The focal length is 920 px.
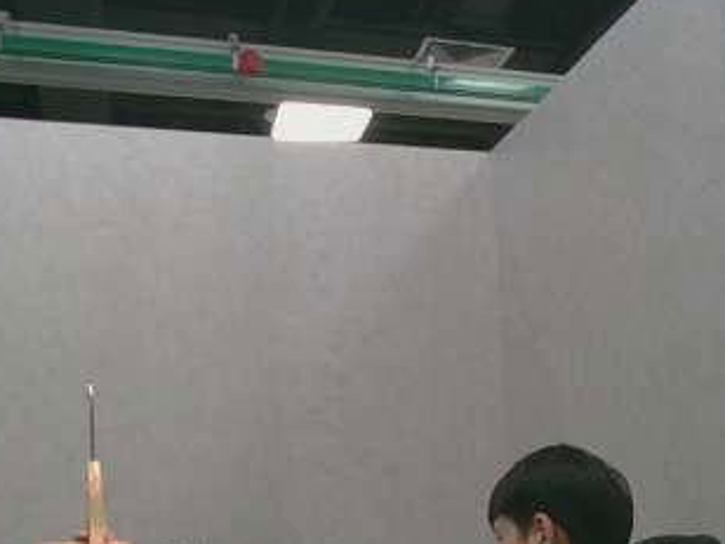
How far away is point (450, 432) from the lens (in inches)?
96.15

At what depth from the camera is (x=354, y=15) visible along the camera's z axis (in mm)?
5658

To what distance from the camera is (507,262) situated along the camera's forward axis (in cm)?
254.2

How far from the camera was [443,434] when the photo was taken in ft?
7.991

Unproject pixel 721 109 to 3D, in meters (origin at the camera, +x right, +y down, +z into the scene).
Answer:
(0.638, -0.287, 1.659)

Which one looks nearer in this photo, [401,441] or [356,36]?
[401,441]

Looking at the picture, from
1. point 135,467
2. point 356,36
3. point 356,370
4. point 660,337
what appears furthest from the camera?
point 356,36

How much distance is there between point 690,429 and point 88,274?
1.464 m

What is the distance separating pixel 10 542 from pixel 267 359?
752 mm

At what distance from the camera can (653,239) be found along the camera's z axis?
73.21 inches

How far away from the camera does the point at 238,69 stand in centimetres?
437.0

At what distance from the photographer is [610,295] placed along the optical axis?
2002 millimetres

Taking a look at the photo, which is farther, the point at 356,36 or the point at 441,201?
the point at 356,36

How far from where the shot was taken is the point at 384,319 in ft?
8.138

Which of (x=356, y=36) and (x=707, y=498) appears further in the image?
(x=356, y=36)

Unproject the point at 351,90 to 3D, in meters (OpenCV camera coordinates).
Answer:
(-0.051, -0.871, 4.565)

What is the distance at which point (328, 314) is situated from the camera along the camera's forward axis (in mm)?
2442

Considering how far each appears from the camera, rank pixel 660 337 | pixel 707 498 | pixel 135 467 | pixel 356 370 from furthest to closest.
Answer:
pixel 356 370 → pixel 135 467 → pixel 660 337 → pixel 707 498

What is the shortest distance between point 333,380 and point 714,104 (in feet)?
3.823

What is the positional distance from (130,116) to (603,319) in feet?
13.553

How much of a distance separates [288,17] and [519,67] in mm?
1452

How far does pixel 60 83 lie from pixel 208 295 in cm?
228.4

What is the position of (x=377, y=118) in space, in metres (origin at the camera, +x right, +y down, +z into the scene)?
(0.092, -0.908, 5.635)
